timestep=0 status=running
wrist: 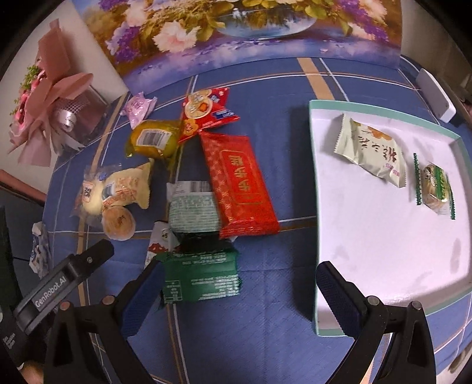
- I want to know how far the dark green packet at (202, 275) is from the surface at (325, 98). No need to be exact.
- 26 cm
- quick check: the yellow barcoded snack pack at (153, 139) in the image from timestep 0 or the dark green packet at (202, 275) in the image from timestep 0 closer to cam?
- the dark green packet
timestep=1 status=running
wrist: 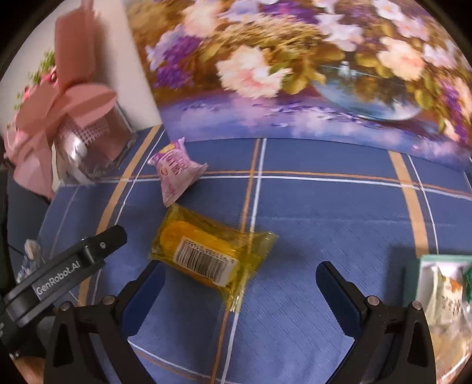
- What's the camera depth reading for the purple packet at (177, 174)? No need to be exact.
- 20 cm
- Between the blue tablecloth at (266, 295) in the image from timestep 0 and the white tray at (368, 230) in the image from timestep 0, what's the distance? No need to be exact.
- 12 cm
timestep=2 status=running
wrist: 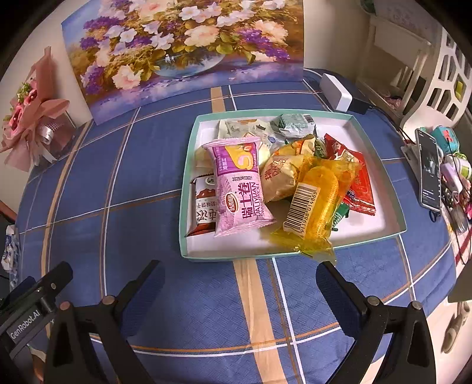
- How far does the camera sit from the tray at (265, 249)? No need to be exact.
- 20 cm
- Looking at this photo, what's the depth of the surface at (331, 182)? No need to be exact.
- 15 cm
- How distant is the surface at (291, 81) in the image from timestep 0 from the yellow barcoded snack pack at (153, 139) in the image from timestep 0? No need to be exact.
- 22 cm
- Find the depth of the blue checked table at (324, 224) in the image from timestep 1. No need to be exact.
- 17 cm
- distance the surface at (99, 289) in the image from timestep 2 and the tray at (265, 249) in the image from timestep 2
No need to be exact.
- 25 cm
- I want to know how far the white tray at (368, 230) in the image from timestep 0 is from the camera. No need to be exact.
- 14 cm
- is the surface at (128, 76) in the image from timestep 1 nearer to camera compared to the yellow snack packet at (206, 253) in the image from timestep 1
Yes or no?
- no
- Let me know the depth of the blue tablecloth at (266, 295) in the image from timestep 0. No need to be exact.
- 16 cm
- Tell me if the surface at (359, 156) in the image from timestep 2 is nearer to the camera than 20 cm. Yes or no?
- no
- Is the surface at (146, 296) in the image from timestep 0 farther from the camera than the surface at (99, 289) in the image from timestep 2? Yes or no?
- no
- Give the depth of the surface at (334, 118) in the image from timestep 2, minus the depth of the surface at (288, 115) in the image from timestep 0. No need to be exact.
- 7 cm
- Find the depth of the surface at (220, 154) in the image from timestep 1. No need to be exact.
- 25 cm
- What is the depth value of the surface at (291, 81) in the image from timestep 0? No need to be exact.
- 22 cm
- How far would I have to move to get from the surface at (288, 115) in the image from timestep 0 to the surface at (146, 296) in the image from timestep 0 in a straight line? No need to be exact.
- 23 cm
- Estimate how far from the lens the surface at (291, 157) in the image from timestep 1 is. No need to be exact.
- 22 cm
